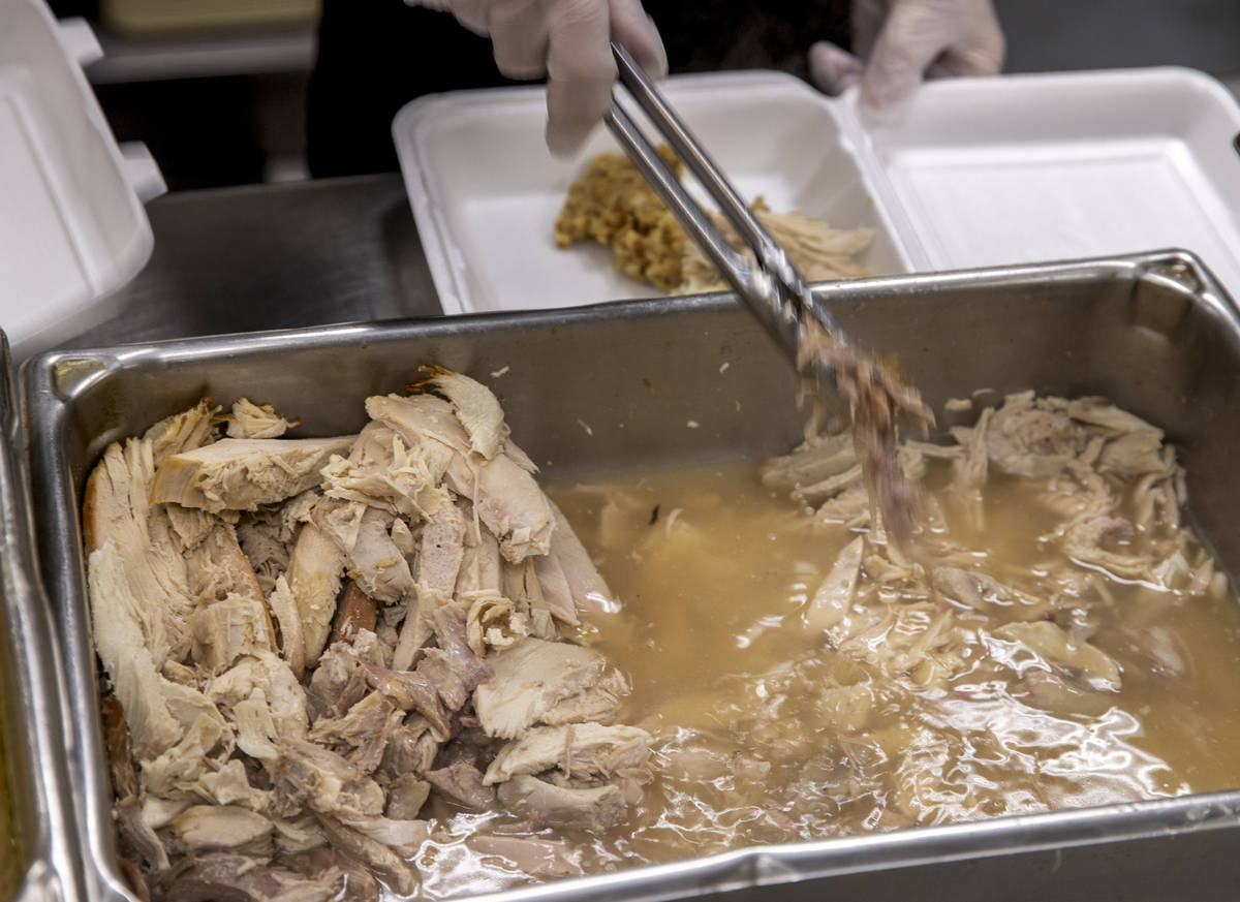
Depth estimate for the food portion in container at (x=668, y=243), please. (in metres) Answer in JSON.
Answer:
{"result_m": 0.878}
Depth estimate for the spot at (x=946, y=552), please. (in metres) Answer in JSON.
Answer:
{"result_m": 0.792}
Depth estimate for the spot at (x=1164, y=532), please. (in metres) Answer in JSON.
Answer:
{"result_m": 0.803}
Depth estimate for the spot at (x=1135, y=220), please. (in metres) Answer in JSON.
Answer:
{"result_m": 0.941}
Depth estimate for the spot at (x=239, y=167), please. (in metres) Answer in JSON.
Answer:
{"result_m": 1.254}
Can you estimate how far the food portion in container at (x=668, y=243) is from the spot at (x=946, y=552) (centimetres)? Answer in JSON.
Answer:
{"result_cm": 20.8}
